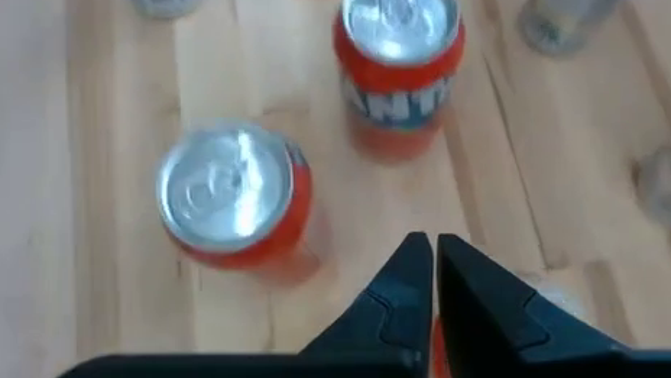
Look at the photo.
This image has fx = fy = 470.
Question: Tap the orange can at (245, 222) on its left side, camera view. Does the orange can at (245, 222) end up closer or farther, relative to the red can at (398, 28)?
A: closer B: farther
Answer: A

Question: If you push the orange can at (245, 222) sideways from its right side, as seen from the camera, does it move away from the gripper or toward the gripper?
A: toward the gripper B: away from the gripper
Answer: B

